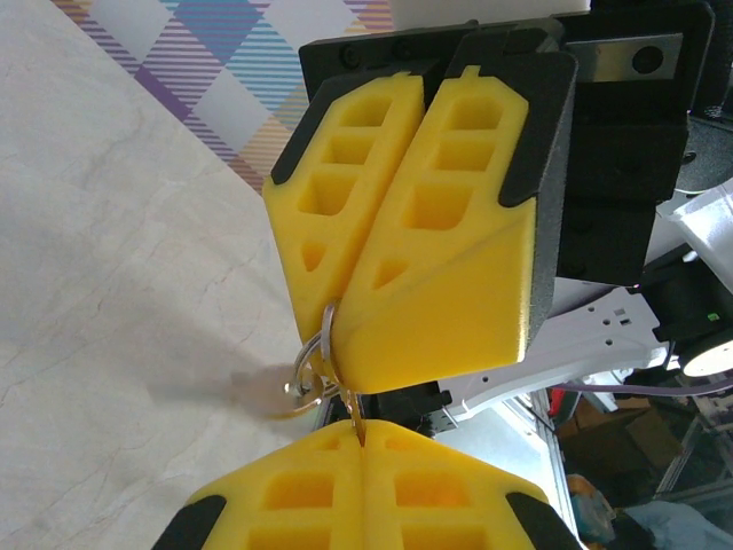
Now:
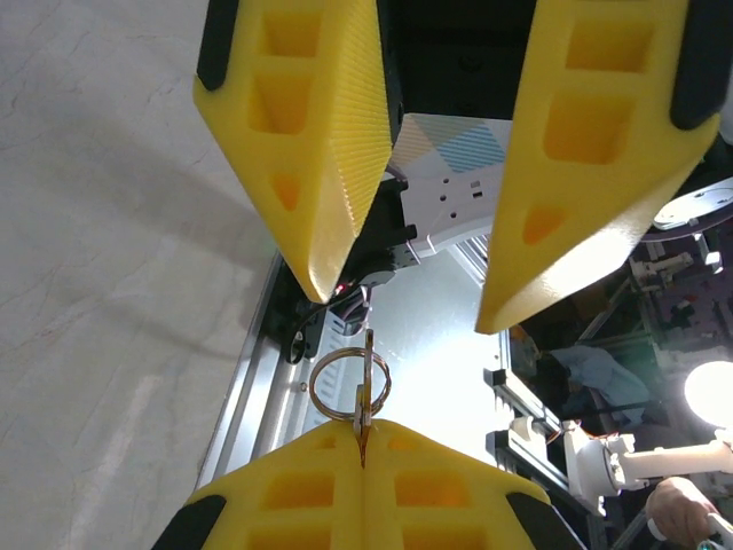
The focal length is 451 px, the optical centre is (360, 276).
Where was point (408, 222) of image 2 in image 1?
[442, 389]
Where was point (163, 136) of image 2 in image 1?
[216, 320]
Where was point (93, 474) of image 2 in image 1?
out of view
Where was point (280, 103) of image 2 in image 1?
moved
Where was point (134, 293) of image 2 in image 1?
[183, 473]
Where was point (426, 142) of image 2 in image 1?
hidden
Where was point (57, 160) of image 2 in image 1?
[127, 351]
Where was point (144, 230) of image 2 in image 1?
[196, 409]
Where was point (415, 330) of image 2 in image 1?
hidden
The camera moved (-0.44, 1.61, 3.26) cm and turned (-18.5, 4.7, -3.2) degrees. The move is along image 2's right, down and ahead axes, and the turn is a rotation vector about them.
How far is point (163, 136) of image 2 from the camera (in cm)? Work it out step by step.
Match in image 1: (216, 320)
Lens distortion: small
Without the rotation = (216, 320) rotated by (18.5, -4.7, 3.2) degrees = (171, 162)
Disparity in y = 162 - 136 = 26 px
Pixels from centre = 162 - 276 = -114 px
Depth = (focal length × move down - pixels from centre × move ahead) / disparity = (451 × 1.61 - (-114) × 3.26) / 26 = (726.11 - (-371.64)) / 26 = 1097.75 / 26 = 42.2 cm
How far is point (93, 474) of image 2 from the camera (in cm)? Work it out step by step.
Match in image 1: out of view, so can't triangulate
Depth ≈ 29.1 cm
